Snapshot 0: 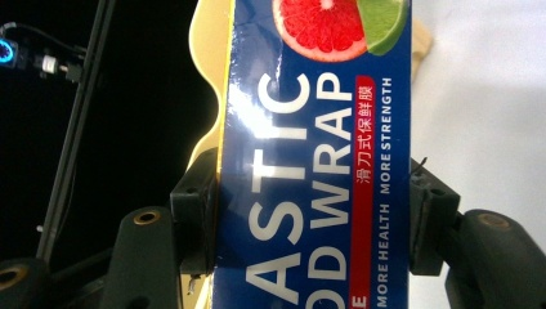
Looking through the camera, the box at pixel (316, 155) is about 7.7 cm away.
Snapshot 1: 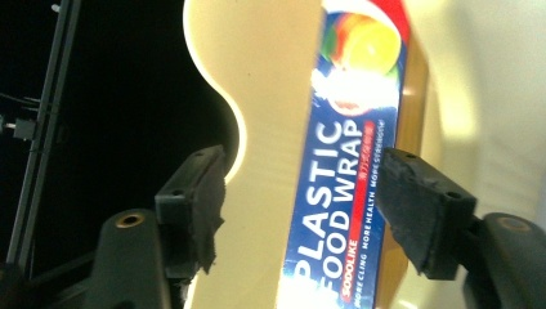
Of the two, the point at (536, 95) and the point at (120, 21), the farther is the point at (120, 21).
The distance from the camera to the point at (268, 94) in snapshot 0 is 8.0 cm.
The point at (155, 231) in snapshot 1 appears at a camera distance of 6.4 cm.
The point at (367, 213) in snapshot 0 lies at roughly 7.6 cm from the camera.
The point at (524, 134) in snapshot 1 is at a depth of 15.9 cm.
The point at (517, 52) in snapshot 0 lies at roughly 22.1 cm from the camera.
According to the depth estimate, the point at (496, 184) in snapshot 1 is 15.0 cm from the camera.
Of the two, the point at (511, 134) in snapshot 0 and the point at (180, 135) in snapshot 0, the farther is the point at (180, 135) in snapshot 0.
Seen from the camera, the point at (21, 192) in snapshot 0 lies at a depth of 84.2 cm.
